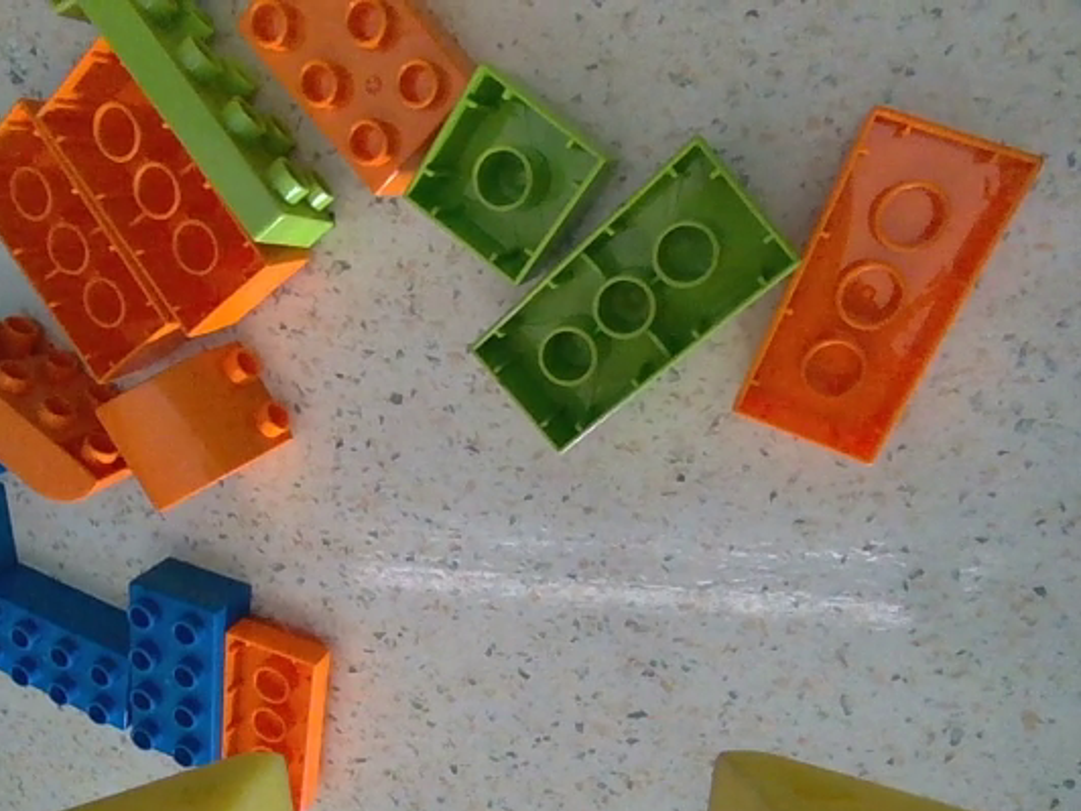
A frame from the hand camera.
[request] Which direction, right or left, gets the small green brick at (196, 90) over to the orange brick at (927, 194)?
[reply] Right.
[request] Is the orange brick at (927, 194) narrow enough to fit between gripper fingers opened all the way to 0.052 metres?
[reply] Yep.
